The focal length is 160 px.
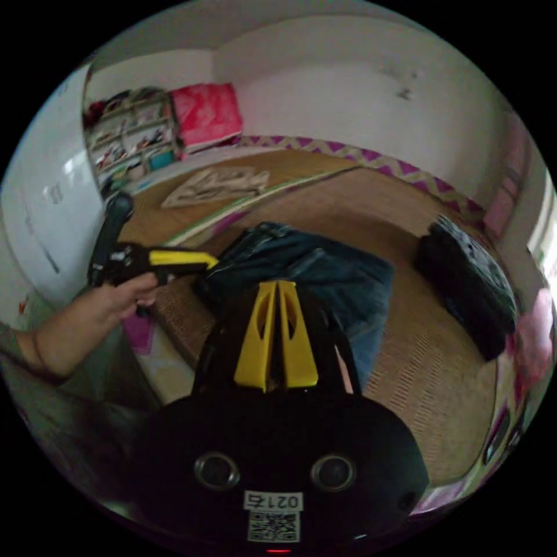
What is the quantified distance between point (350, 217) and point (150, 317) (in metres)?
0.79

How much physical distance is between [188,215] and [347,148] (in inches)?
84.39

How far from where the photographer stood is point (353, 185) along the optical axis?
0.92 meters

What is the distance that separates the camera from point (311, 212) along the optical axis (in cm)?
64.4

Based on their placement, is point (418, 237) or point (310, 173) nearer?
point (418, 237)

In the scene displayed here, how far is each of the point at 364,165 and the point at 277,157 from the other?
105.3 cm

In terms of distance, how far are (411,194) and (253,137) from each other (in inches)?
105.68

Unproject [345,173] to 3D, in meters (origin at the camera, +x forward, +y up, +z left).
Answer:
(1.137, 0.911, -0.533)

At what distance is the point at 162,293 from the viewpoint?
1.278 feet

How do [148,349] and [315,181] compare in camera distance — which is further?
[315,181]

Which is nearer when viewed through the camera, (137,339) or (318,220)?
(137,339)

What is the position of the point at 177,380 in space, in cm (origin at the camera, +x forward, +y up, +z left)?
(27.7, -20.8, 22.1)

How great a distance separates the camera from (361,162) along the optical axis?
1611mm

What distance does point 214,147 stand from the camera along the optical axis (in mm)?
2194

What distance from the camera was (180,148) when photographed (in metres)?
1.91

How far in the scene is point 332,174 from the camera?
1.05 meters

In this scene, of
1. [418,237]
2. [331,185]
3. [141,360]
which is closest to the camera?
[141,360]

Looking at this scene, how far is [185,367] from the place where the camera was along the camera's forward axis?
0.30 meters

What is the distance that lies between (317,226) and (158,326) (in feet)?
1.93

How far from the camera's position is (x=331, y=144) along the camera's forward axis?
1.68 metres

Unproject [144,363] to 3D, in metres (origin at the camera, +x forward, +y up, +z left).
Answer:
(0.286, -0.190, 0.325)

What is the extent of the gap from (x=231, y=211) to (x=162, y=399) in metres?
0.67

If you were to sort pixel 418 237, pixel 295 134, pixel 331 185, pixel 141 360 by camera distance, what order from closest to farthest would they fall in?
pixel 141 360
pixel 418 237
pixel 331 185
pixel 295 134
